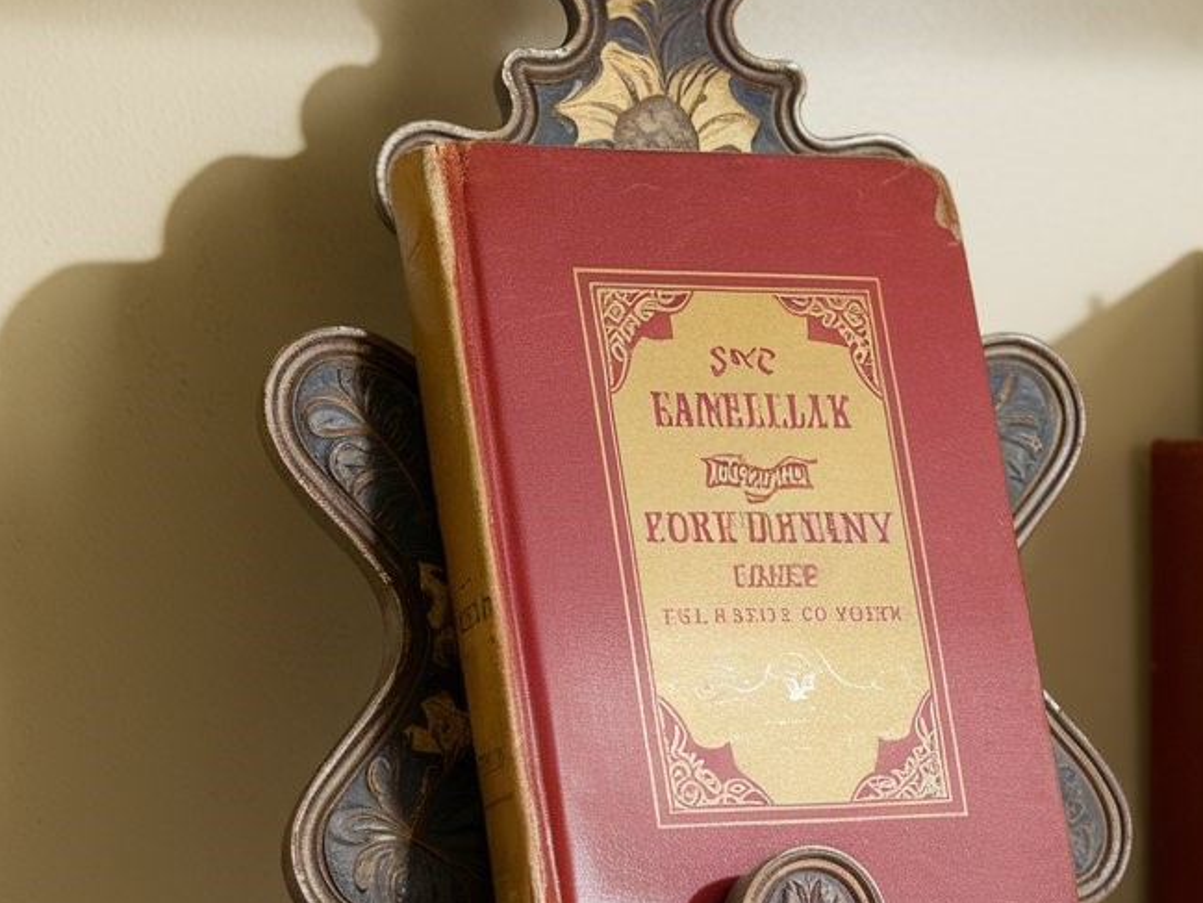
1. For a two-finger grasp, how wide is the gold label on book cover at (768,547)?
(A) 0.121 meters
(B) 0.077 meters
(B) 0.077 meters
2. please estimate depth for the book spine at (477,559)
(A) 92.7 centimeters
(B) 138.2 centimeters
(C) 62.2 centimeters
(A) 92.7 centimeters
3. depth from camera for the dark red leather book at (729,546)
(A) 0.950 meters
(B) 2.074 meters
(A) 0.950 meters
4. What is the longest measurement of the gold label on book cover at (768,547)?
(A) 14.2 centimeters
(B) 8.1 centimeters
(A) 14.2 centimeters
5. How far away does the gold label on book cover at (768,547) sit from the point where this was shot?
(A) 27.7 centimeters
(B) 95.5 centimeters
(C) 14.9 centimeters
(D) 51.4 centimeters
(B) 95.5 centimeters
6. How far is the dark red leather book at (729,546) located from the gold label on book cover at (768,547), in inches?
0.4 inches
